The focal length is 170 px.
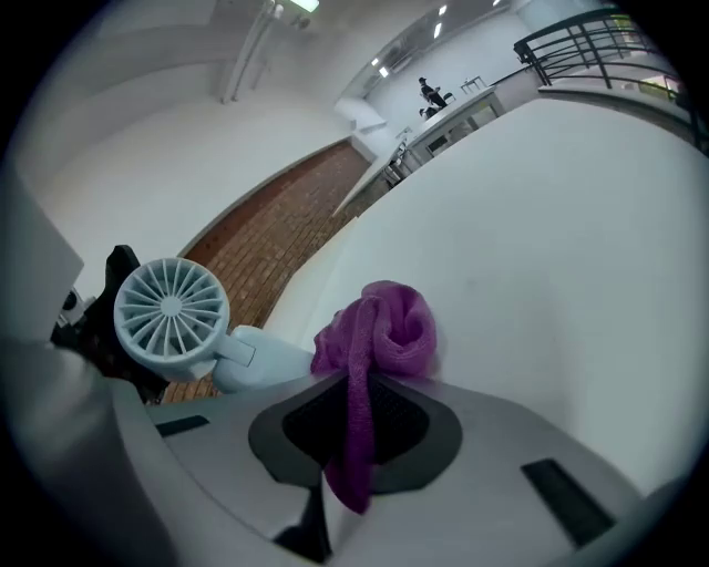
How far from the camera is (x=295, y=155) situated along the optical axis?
146.9 cm

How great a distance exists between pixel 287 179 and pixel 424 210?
1.792 metres

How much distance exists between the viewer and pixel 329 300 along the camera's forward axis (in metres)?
0.314

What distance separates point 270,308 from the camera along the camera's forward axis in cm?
110.4

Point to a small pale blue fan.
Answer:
(172, 309)

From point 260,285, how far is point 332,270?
950mm

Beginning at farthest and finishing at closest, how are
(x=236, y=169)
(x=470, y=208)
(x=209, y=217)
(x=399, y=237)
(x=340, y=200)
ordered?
(x=340, y=200), (x=236, y=169), (x=209, y=217), (x=399, y=237), (x=470, y=208)

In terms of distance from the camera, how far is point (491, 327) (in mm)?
94

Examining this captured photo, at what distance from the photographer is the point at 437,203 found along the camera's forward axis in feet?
0.741

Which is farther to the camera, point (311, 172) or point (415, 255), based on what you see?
point (311, 172)

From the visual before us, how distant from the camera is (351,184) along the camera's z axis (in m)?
2.167

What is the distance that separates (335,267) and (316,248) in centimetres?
119.4

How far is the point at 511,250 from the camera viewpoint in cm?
10.6

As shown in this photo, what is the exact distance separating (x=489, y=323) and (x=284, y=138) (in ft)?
7.723

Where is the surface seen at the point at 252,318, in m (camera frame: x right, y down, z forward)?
(-0.718, 0.206, 1.005)

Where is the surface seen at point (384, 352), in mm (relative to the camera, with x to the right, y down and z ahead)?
(16, 42, 102)

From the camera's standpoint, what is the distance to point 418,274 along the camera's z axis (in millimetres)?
180

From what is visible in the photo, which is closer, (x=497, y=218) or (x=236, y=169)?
(x=497, y=218)
